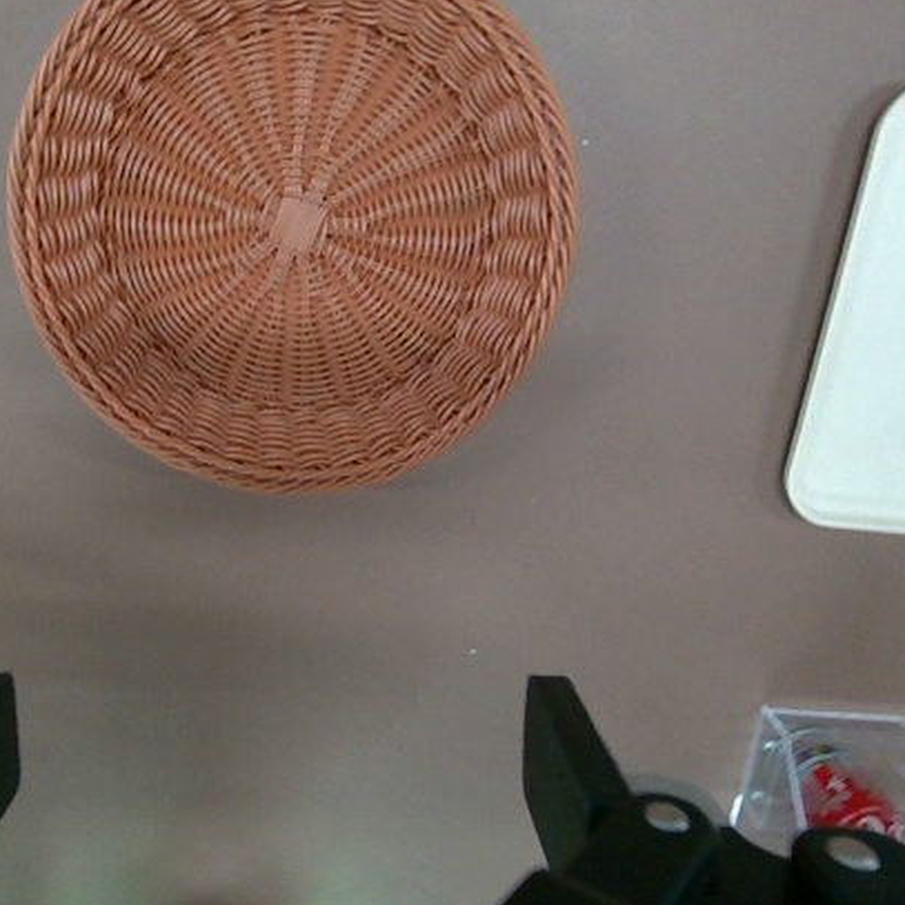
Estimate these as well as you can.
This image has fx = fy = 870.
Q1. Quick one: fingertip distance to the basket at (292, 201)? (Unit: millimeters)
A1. Approx. 362 mm.

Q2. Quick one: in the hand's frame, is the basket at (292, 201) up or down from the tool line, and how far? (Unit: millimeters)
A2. Up by 115 mm.

